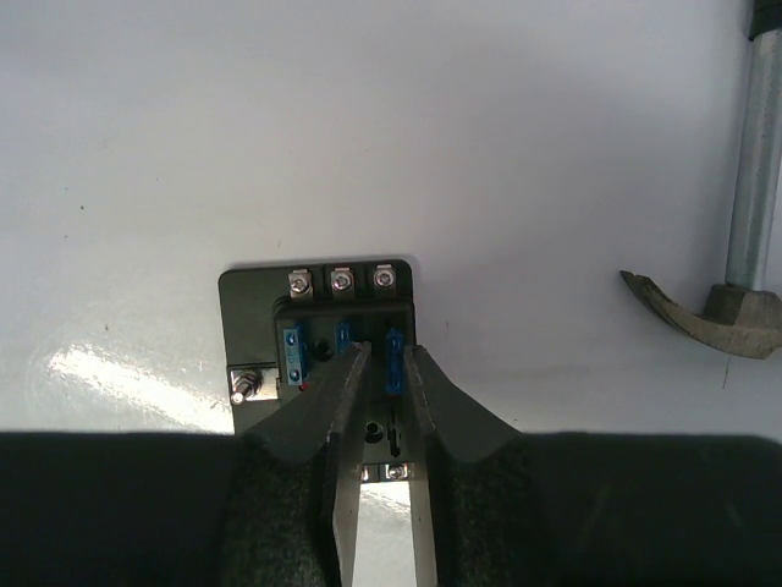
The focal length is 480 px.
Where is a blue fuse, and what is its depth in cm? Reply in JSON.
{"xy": [395, 373], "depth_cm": 15.7}
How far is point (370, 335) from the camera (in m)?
0.16
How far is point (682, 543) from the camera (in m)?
0.03
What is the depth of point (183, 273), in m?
0.17
